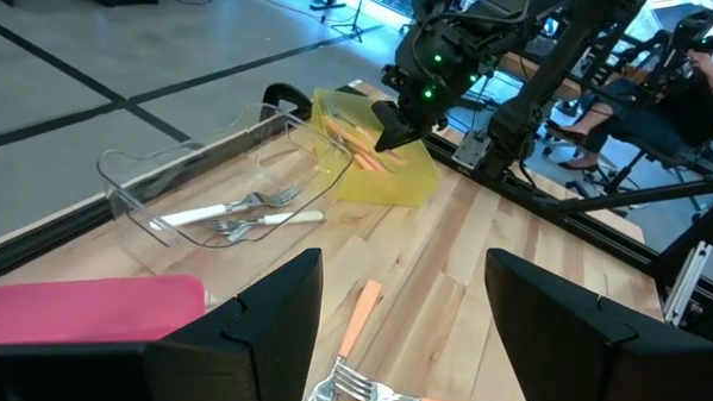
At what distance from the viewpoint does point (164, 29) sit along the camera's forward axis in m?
2.837

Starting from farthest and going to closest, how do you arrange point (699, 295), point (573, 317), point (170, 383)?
point (699, 295)
point (573, 317)
point (170, 383)

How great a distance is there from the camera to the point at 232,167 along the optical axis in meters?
0.586

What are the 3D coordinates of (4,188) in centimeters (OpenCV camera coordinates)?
(-128.0, -4.3, 143.1)

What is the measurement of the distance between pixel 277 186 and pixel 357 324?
0.250m

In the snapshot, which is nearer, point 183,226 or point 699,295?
point 183,226

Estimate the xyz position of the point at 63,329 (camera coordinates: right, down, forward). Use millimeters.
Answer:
(-254, 112, 340)

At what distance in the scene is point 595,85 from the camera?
199.8cm

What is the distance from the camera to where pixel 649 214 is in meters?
2.750

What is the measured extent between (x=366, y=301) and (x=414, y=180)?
22.5cm

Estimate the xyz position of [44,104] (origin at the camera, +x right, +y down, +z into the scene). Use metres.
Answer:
(-1.470, -0.454, 1.846)

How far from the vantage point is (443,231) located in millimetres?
622

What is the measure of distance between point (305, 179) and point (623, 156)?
3191 millimetres

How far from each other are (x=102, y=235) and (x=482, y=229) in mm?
548

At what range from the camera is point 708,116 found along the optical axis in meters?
1.985

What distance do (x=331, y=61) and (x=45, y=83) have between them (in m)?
2.032

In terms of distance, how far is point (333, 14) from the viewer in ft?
14.379

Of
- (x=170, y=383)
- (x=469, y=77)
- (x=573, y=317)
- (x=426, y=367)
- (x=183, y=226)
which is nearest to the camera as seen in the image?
(x=170, y=383)

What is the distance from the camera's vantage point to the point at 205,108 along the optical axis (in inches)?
87.69

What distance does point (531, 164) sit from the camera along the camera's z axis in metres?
2.875

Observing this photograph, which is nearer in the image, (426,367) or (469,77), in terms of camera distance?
(426,367)

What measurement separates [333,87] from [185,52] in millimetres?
1056

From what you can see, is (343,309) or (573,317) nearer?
(573,317)
